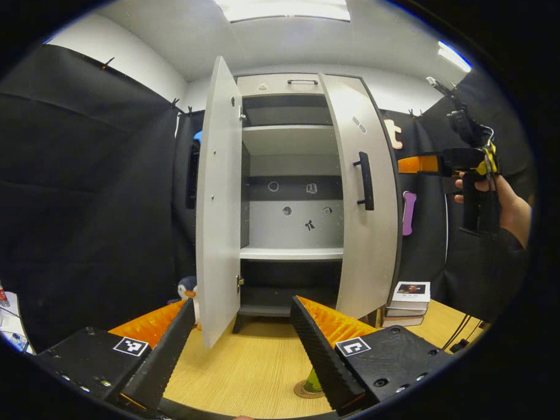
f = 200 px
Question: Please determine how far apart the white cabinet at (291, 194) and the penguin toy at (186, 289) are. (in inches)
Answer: 22.0 inches

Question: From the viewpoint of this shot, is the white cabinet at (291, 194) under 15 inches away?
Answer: no

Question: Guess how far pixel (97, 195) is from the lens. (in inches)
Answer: 21.0 inches

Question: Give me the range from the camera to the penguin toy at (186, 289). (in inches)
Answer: 21.2 inches

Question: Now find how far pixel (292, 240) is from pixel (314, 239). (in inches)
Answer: 3.4 inches

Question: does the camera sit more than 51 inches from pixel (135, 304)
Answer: no

